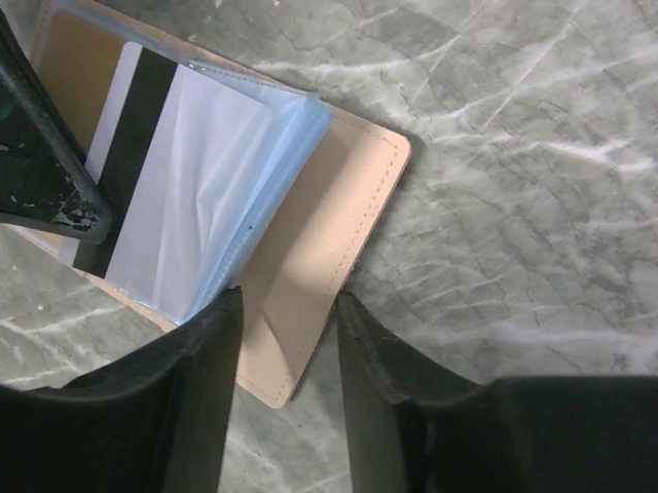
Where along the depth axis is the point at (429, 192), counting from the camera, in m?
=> 0.143 m.
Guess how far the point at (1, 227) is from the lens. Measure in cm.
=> 19.8 cm.
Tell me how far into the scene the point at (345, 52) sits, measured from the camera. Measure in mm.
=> 146 mm.
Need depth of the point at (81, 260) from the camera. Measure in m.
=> 0.164 m.
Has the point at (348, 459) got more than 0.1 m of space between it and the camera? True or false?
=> True.
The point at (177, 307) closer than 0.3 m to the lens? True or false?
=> True.
